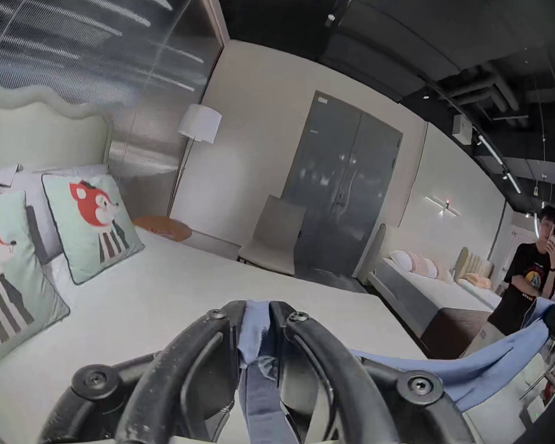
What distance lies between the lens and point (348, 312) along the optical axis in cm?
95.1

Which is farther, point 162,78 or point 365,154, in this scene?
point 365,154

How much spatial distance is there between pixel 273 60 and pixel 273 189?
177.4 centimetres

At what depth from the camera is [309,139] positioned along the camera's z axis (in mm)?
2461

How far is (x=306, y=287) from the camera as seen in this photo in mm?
1078

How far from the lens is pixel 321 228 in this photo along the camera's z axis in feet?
9.032

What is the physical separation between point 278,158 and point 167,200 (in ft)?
4.800

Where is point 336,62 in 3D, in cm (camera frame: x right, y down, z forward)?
(82.6, -209.3, 210.0)

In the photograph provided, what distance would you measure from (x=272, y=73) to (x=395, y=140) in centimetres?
196.2

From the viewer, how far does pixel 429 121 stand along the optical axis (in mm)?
2502

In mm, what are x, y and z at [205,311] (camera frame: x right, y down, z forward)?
(-246, 312, 638)

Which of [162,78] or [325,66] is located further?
[325,66]

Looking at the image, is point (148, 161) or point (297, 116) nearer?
point (148, 161)

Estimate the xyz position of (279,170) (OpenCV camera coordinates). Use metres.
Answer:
(0.027, -0.645, 2.522)

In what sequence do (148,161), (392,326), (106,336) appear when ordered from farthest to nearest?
1. (148,161)
2. (392,326)
3. (106,336)

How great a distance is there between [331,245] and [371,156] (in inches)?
53.83

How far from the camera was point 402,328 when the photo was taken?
0.909 meters

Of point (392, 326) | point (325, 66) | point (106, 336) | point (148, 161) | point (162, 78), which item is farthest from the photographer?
point (325, 66)

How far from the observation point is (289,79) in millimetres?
2248

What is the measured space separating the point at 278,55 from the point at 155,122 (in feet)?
6.209

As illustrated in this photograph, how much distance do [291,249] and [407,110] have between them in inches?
109.11

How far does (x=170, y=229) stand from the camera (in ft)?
4.661

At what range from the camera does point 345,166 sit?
257.7 centimetres
